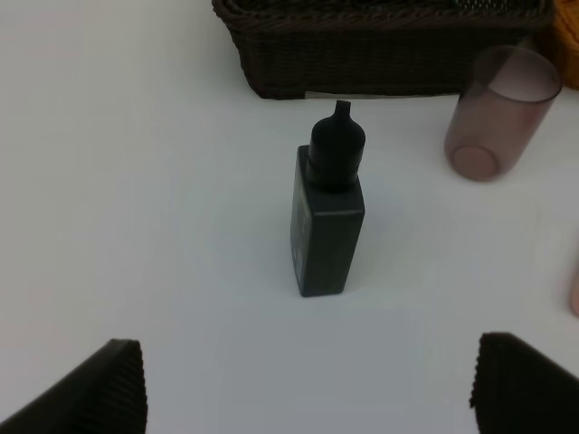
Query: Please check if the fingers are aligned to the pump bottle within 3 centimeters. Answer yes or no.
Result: No.
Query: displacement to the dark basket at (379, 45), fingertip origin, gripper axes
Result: Travel 7.4 centimeters right, 2.6 centimeters up and 40.4 centimeters forward.
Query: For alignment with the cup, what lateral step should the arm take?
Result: It comes to 15.7 centimeters right.
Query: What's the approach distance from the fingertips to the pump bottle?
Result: The pump bottle is 20.2 centimeters ahead.
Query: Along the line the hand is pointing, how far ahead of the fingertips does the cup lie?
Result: 32.1 centimeters along the approach axis.
